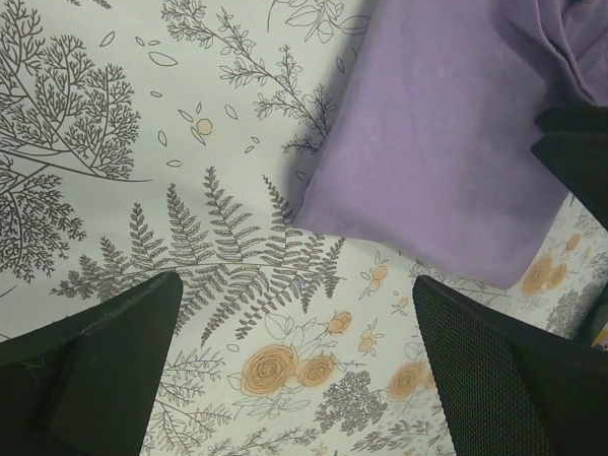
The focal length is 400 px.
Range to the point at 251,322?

About 0.23 m

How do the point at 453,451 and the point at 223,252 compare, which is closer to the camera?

The point at 223,252

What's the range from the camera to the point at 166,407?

About 0.23 m

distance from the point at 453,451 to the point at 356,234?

About 0.36 m

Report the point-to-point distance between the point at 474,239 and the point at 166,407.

About 0.22 m

